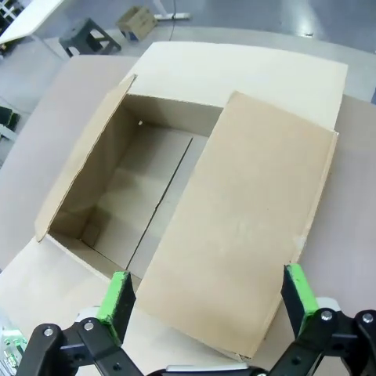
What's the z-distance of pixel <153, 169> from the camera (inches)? 17.9 in, roughly.
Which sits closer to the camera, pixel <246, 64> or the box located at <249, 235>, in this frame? Looks like the box located at <249, 235>.
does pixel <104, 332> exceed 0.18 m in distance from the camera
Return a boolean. false
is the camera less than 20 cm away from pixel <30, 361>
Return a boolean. true
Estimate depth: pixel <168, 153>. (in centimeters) Depth: 45.5 cm.
